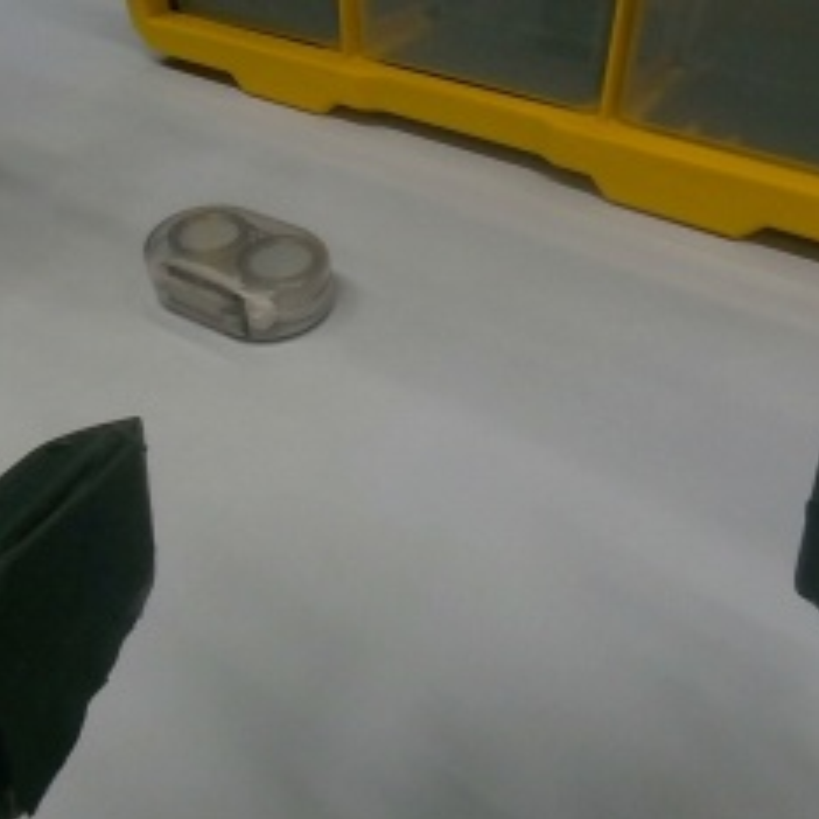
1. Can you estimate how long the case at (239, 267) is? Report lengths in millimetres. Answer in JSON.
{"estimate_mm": 64}
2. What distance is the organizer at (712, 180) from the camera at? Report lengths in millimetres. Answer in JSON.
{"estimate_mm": 258}
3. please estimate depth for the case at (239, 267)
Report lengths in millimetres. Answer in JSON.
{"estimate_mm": 234}
